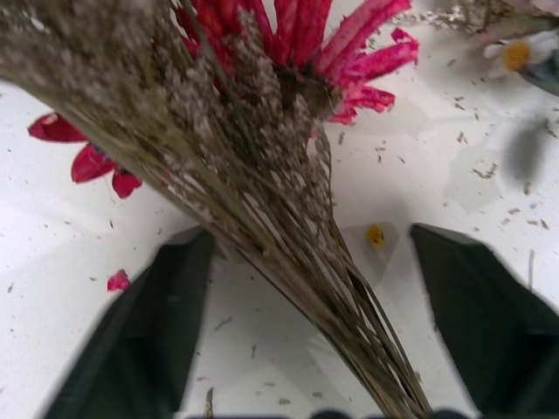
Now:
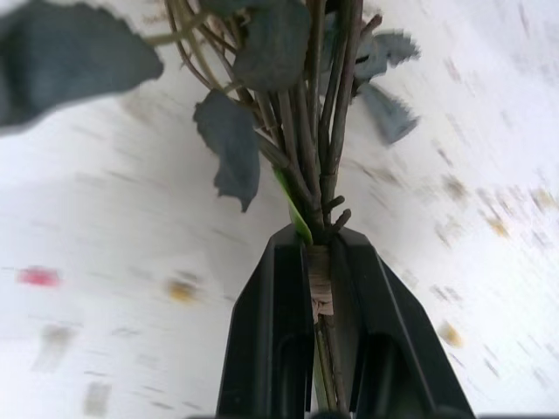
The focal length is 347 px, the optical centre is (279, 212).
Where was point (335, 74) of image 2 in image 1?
moved
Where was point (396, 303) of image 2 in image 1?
on the gripper
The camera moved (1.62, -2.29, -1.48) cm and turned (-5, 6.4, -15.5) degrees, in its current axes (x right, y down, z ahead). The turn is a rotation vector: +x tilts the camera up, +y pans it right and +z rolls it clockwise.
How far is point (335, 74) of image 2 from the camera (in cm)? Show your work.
Match in image 1: it moved, so can't triangulate
Depth ≈ 8.8 cm
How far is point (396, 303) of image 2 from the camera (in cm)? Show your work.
Match in image 1: it moves with the camera, so can't triangulate
Depth ≈ 7.0 cm
